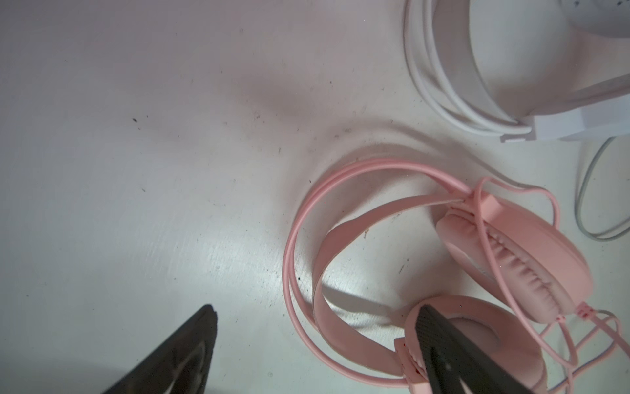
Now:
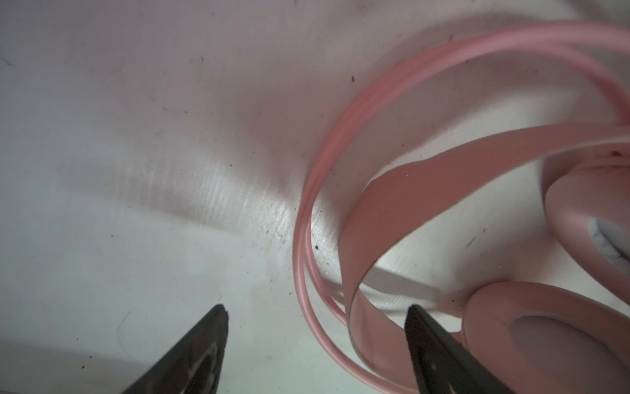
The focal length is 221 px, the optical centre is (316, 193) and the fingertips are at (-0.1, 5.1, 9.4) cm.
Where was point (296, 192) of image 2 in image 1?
[283, 243]
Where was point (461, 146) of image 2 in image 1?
[375, 208]
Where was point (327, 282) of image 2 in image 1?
[308, 303]
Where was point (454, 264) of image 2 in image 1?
[395, 286]
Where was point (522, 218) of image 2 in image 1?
[431, 249]
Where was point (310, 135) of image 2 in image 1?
[290, 210]
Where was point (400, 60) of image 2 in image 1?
[333, 170]
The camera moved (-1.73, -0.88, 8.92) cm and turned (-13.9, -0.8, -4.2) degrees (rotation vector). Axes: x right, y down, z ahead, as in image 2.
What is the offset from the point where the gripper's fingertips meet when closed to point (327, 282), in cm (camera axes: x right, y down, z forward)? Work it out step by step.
Match in image 1: (308, 303)
Lens distortion: small
Corrected for the turn = (308, 303) rotated by (13.9, 0.8, 4.2) degrees = (306, 242)
Parallax in y = 242 - 282 = -40 px
Pixels from centre = 242 - 193 = 49 px
Depth = (focal length × move down - pixels from centre × move ahead) / parallax = (221 × (-0.88) - 49 × 8.92) / (-40) = (-194.48 - 437.08) / (-40) = -631.56 / (-40) = 15.8 cm
Right of the camera ≈ 0.8 cm
Down from the camera ≈ 5.9 cm
Offset = (right, down, depth) - fingertips = (0.8, 5.9, 15.8) - (-0.1, 5.1, 9.4) = (0.9, 0.8, 6.4) cm
Would closing now pinch that exact spot? no
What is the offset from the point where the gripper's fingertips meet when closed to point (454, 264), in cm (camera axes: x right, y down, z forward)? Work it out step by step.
Match in image 1: (395, 286)
Lens distortion: small
Corrected for the turn = (395, 286) rotated by (13.9, 0.8, 4.2) degrees = (388, 233)
Parallax in x = 388 - 454 = -66 px
Pixels from centre = 388 - 316 = 72 px
Depth = (focal length × move right - pixels from centre × move ahead) / parallax = (221 × (-1.73) - 72 × 8.92) / (-66) = (-382.33 - 642.24) / (-66) = -1024.57 / (-66) = 15.5 cm
Right of the camera ≈ 9.7 cm
Down from the camera ≈ 4.7 cm
Offset = (right, down, depth) - fingertips = (9.7, 4.7, 15.5) - (-0.1, 5.1, 9.4) = (9.8, -0.4, 6.1) cm
Would closing now pinch that exact spot? no
